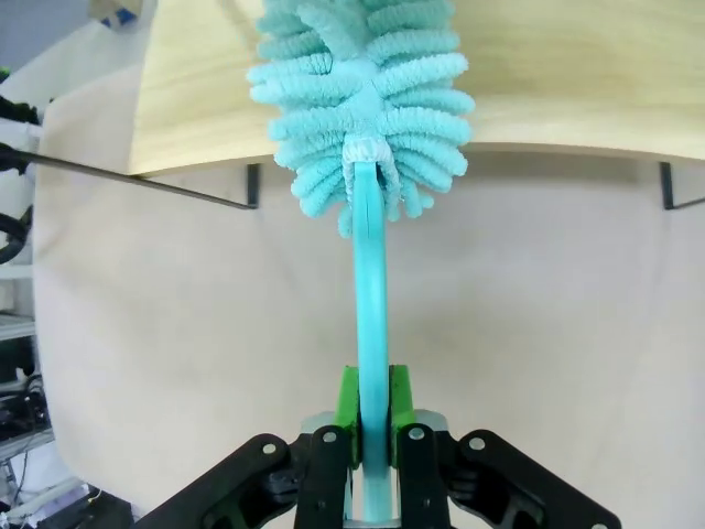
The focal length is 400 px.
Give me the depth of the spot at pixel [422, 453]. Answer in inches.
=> Around 3.7 in.
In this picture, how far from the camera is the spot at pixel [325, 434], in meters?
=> Around 0.104 m.
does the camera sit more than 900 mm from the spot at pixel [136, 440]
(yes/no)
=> No.
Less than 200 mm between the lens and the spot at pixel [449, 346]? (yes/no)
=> No.
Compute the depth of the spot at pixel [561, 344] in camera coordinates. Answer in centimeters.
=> Around 29.1 cm.
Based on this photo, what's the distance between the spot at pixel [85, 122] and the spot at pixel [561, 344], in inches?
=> Around 26.3 in.
